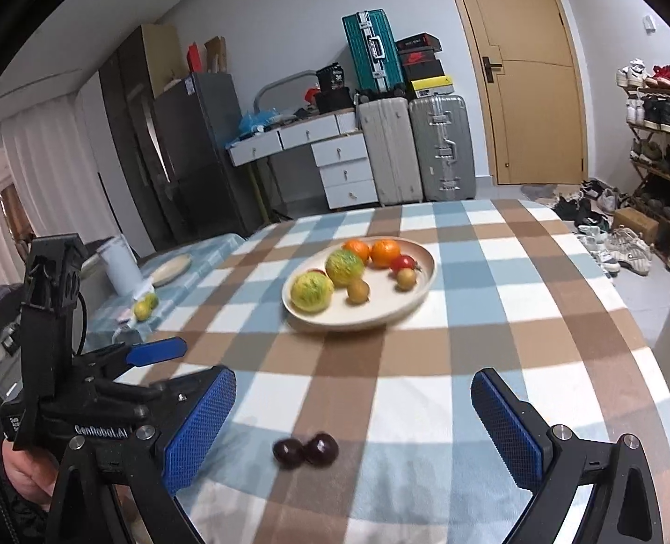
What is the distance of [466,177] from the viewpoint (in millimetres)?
1635

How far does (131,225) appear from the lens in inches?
101.82

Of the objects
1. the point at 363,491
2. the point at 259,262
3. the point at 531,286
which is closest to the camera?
the point at 363,491

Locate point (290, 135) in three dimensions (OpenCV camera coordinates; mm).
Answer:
(-305, -920, 1761)

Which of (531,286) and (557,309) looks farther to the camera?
(531,286)

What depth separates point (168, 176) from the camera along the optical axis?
2169 mm

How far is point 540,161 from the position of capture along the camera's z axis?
1847 mm

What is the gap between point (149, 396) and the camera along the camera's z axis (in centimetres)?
12.6

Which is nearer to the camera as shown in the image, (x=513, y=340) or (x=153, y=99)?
(x=513, y=340)

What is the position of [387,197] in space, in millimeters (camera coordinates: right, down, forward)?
(344, -504, 1863)

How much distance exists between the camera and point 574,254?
315mm

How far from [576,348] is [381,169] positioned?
5.695 feet

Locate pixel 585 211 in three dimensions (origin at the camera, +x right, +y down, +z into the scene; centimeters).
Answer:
(142.6, -38.5, 116.0)

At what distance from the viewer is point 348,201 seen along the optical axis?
6.393 feet

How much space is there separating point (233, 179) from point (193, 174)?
36.5 cm

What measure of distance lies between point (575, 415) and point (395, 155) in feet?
5.826

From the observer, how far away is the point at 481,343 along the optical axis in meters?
0.244

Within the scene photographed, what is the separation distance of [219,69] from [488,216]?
2549 mm

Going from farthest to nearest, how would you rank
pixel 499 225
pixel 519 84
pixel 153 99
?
pixel 153 99 > pixel 519 84 > pixel 499 225

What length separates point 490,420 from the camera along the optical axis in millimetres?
84

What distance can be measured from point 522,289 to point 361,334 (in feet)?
0.660

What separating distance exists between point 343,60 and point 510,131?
1.438 m
